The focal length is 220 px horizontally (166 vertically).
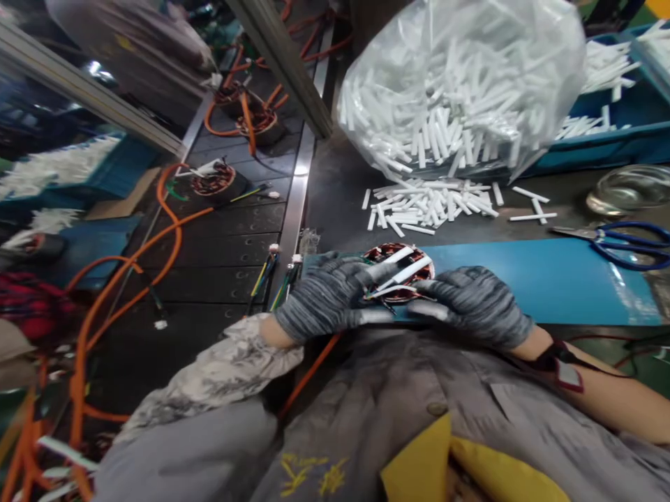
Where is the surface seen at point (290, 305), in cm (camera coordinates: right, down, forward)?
(-5.0, 8.3, 25.9)

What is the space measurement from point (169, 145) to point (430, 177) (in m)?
0.870

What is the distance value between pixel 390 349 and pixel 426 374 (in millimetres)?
90

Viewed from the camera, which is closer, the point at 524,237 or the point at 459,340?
the point at 524,237

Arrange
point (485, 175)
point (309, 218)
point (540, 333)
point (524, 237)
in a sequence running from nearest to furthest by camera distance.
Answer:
point (540, 333) → point (524, 237) → point (485, 175) → point (309, 218)

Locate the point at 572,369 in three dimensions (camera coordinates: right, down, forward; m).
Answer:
(0.227, 0.151, 0.178)

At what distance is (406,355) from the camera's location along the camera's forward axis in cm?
32.6

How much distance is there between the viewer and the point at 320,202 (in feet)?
1.625

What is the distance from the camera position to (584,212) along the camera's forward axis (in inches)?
11.57

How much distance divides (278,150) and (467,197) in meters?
0.529

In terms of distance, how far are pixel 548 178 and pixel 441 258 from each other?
27.5 centimetres

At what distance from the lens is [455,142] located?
0.978 feet

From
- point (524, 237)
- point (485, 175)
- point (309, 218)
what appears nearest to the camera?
point (524, 237)

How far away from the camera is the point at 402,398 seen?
0.729ft

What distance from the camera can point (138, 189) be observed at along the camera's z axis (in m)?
0.782

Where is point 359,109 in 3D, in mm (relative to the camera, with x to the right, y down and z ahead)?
(32, -245, 283)

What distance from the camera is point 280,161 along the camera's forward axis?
0.610 metres

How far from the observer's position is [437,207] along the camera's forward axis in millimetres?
354

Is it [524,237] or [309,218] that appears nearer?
[524,237]

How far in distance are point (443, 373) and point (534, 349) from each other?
0.118 metres

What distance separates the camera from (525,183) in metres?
0.344

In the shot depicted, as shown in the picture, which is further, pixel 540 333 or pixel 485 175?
pixel 485 175

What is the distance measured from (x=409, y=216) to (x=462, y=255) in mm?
130
